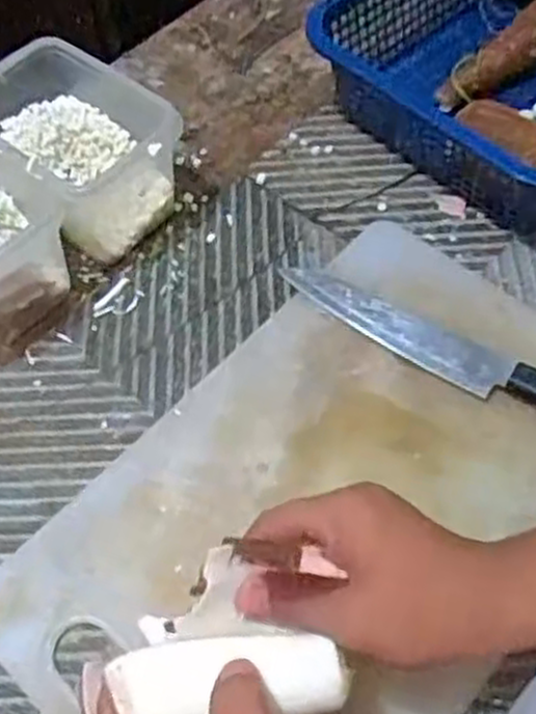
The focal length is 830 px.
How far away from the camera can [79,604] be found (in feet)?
1.571

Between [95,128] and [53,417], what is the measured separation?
0.742ft

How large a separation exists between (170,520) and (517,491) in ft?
0.695

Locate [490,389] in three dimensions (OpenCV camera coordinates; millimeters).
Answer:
(143, 21, 536)

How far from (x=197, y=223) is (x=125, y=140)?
3.31 inches

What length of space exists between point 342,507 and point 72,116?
0.391 m

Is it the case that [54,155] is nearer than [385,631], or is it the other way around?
[385,631]

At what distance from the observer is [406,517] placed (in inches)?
15.49

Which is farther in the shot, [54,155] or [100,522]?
[54,155]

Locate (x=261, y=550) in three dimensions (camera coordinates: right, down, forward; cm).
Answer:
(-0.3, 8.6, 36.5)

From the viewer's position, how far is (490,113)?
596 mm

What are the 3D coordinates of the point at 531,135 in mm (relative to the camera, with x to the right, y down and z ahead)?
(182, -154, 581)

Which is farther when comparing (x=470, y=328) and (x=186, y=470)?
(x=470, y=328)

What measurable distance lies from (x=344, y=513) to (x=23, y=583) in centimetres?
21.8

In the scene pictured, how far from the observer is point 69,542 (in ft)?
1.640

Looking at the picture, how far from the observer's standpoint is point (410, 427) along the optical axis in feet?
1.745

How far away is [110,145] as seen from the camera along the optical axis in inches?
24.73

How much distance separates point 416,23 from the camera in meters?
0.703

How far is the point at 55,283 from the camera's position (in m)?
0.595

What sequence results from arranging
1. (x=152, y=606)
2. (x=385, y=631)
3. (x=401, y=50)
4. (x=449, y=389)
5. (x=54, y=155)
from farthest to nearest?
1. (x=401, y=50)
2. (x=54, y=155)
3. (x=449, y=389)
4. (x=152, y=606)
5. (x=385, y=631)

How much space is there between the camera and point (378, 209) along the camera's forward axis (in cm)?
63.6

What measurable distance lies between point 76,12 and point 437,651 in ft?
3.850

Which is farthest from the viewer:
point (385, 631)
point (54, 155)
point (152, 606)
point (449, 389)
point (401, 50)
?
point (401, 50)
